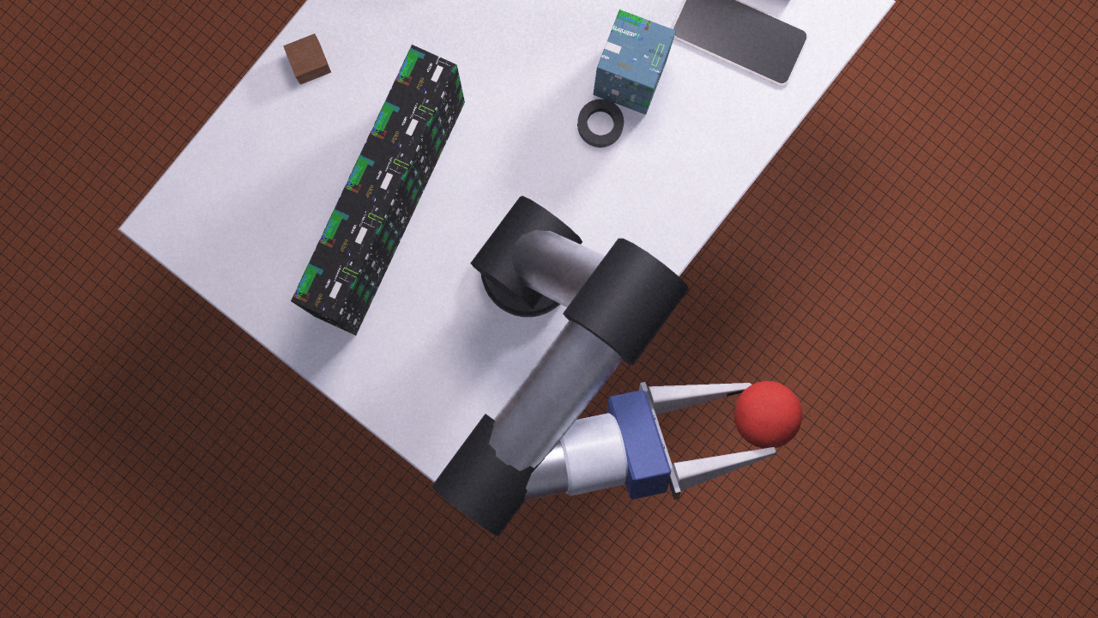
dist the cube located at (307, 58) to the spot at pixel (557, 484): 0.62 m
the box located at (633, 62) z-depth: 1.82 m
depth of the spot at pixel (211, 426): 2.60 m
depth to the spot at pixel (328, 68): 1.93 m
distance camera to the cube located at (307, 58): 1.92 m
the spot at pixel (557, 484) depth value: 1.62 m
